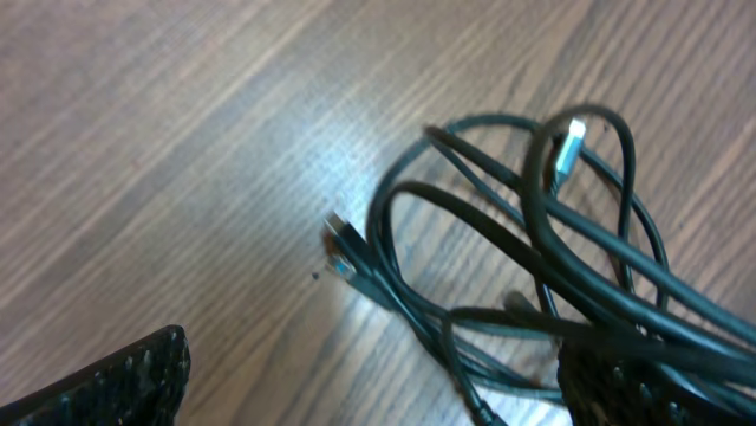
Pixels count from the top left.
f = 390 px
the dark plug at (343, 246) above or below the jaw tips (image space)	Above
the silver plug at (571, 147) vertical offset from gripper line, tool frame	Up: 16 mm
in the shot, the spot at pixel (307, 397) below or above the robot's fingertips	Below
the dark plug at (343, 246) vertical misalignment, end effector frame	Down: 22 mm
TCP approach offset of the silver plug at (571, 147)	123 mm
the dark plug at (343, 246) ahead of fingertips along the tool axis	85 mm
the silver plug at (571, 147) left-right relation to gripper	Right
